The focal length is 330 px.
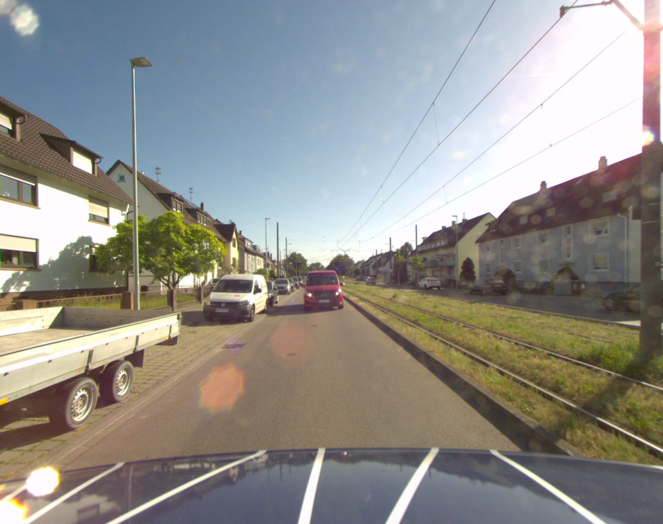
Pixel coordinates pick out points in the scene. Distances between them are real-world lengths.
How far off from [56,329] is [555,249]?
3758cm

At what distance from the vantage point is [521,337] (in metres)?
8.33

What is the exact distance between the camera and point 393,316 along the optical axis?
13.5 m

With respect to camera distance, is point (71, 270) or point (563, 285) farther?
point (563, 285)

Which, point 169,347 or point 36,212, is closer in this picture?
point 169,347

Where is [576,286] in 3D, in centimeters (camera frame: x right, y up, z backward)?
(1789, -191, -2508)

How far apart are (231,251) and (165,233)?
87.8 feet

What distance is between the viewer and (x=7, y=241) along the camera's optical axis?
508 inches

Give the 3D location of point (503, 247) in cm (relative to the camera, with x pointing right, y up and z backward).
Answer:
(2091, 163, -4187)

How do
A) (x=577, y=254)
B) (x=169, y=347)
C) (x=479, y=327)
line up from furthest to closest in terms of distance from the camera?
(x=577, y=254), (x=479, y=327), (x=169, y=347)

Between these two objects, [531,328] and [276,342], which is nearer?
[276,342]

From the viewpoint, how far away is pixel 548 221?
34.2m

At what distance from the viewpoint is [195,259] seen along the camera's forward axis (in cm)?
1850

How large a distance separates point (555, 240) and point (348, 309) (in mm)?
26182

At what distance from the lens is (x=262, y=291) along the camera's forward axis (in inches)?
563

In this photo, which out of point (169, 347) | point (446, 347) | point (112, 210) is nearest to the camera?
point (169, 347)

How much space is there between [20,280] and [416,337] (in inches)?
621

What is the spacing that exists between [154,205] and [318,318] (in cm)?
2226

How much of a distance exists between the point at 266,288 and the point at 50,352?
1112cm

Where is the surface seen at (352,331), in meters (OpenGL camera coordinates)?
(0.61, -2.17, -10.30)

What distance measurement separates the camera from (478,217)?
195 feet

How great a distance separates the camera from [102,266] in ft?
54.6

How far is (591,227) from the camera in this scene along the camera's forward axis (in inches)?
1125
